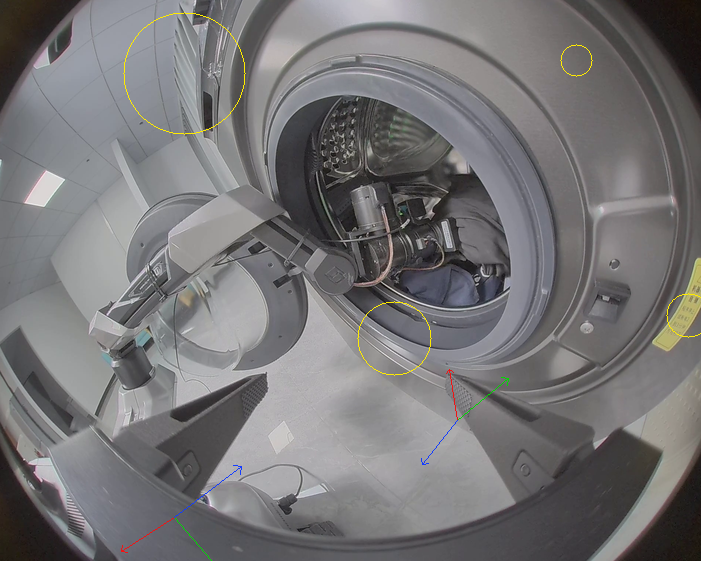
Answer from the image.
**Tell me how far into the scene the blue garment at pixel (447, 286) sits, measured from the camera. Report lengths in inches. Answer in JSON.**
{"answer_in": 11.5}

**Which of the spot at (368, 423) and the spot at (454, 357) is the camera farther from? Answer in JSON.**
{"answer": "spot at (368, 423)"}

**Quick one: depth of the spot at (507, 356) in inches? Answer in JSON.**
{"answer_in": 4.8}

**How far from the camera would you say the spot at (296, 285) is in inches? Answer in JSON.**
{"answer_in": 14.0}

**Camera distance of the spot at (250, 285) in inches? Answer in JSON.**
{"answer_in": 13.5}

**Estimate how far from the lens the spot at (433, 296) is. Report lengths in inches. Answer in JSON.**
{"answer_in": 12.2}

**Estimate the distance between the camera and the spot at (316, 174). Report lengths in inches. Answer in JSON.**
{"answer_in": 10.1}

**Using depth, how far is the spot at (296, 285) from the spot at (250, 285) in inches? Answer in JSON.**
{"answer_in": 3.5}

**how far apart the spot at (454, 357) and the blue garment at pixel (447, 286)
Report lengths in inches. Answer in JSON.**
{"answer_in": 5.5}

